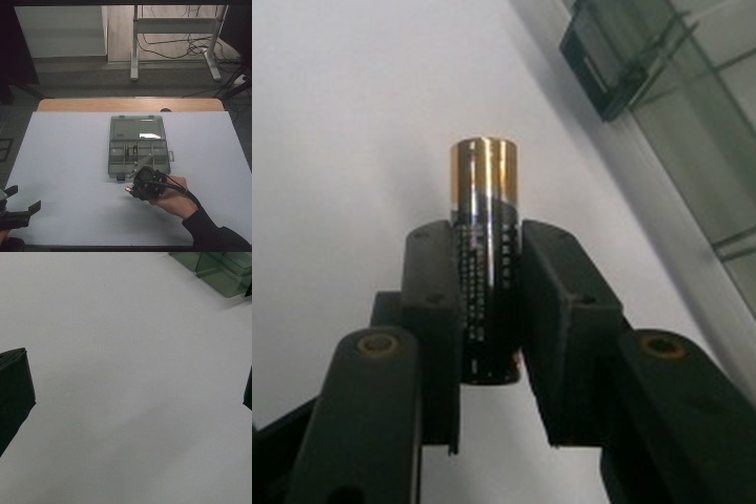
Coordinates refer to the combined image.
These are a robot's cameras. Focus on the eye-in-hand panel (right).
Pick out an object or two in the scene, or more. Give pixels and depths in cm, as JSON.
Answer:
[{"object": "black-and-gold cylindrical battery", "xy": [482, 270], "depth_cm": 9.2}]

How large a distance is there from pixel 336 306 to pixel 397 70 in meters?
0.074

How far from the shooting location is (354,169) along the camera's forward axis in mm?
146

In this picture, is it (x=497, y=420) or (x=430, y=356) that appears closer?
(x=430, y=356)

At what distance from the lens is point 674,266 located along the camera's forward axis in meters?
0.149

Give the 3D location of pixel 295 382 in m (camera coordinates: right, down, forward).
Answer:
(-0.056, 0.035, 0.134)

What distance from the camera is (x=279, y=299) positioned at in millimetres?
137

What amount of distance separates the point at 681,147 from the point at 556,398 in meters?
0.085

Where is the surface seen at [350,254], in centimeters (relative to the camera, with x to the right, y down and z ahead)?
(-4.4, 0.1, 14.2)

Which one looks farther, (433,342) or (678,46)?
(678,46)

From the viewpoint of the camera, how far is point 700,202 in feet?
0.467

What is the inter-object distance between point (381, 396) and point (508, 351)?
3.7cm

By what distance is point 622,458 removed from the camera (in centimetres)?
7.0

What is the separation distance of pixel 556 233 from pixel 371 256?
0.211 ft

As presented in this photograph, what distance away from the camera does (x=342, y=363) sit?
0.213ft

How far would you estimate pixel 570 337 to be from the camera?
74mm

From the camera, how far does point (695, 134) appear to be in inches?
5.03

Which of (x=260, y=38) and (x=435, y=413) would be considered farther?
(x=260, y=38)
